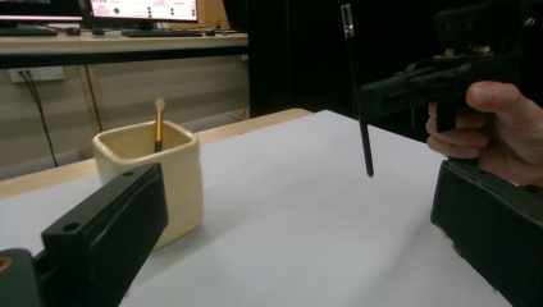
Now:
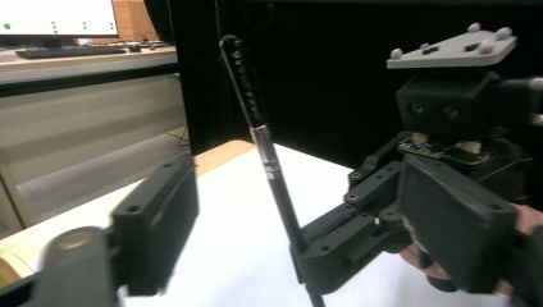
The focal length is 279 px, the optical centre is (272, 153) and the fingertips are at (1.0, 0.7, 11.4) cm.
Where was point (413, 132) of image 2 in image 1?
[444, 49]
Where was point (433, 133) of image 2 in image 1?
[458, 45]
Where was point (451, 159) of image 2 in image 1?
[466, 56]
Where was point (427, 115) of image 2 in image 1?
[453, 29]
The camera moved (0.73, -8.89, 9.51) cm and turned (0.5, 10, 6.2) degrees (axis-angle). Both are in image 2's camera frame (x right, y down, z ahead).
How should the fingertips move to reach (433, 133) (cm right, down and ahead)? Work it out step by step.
In image 1: (458, 45)
Lens distortion: small
Corrected for the turn = (458, 45) rotated by (-0.5, -10, -6.2) degrees = (383, 42)
Disparity in y = 42 - 133 = -91 px
Pixels from centre = 42 - 153 = -111 px
Depth = (focal length * move down - pixels from centre * move ahead) / disparity = (279 * (-8.89) - (-111) * 9.51) / (-91) = (-2480.31 - (-1055.61)) / (-91) = -1424.7 / (-91) = 15.7 cm
Right of the camera = (x - centre x) * depth / focal length = (433 - 272) * 15.7 / 279 = 9.1 cm
Down from the camera = (y - centre y) * depth / focal length = (133 - 153) * 15.7 / 279 = -1.1 cm
From the fingertips = (right, down, depth) - fingertips = (9.1, -1.1, 15.7) - (1.0, 0.7, 11.4) = (8.1, -1.8, 4.3) cm
Between the fingers? no
